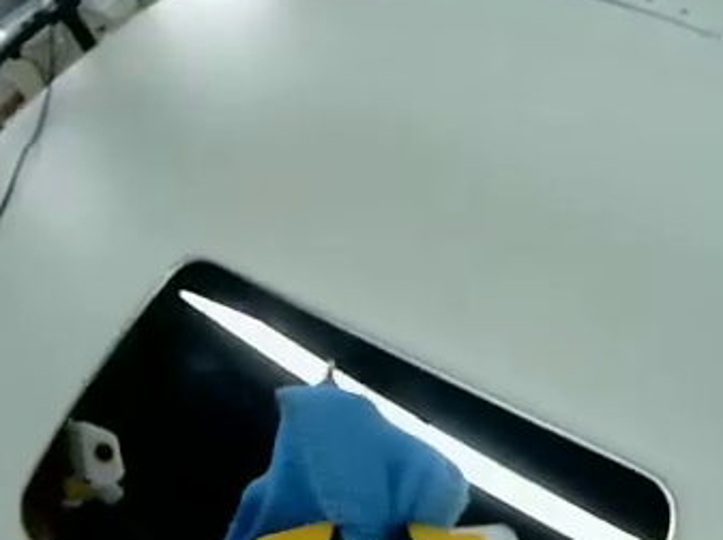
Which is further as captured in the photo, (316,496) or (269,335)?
(269,335)

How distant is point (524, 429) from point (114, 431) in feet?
0.523

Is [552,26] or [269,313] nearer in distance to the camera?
[269,313]

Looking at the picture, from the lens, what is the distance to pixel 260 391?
0.158m

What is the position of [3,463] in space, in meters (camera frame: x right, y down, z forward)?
(-0.190, 0.096, 0.167)

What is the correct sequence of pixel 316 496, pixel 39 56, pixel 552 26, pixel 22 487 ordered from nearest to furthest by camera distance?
pixel 316 496 < pixel 22 487 < pixel 552 26 < pixel 39 56

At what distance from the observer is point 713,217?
16.3cm

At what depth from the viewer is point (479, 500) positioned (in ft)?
0.395

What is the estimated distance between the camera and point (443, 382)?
0.145 metres

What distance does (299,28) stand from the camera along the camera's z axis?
35.1 cm

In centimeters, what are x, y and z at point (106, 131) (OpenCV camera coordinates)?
(-21.6, -12.5, 33.3)

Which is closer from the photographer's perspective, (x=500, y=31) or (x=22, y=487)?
(x=22, y=487)

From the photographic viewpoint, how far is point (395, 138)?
0.229 meters

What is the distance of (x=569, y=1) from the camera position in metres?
0.309

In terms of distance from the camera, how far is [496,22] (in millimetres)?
294

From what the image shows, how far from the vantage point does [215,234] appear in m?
0.217

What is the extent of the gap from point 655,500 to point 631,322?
0.066m

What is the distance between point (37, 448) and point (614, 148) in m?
0.323

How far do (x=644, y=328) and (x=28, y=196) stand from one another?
0.439m

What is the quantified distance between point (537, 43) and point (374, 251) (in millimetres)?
205

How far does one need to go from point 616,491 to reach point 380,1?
399 mm

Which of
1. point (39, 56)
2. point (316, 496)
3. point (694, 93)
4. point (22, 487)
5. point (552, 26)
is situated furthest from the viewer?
point (39, 56)

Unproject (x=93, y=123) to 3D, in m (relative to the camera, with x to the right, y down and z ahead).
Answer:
(-0.247, -0.145, 0.355)
